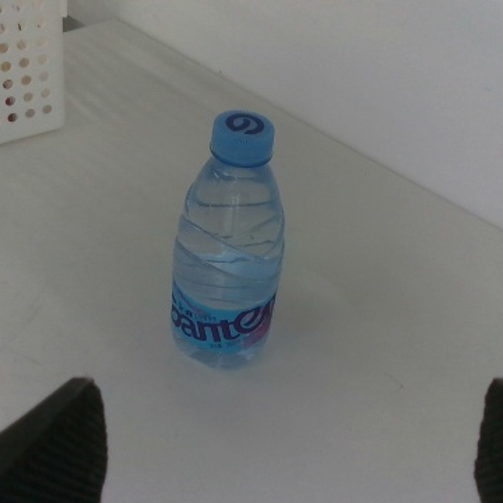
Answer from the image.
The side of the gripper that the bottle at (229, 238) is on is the left.
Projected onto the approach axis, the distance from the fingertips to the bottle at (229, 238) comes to 0.216 m.
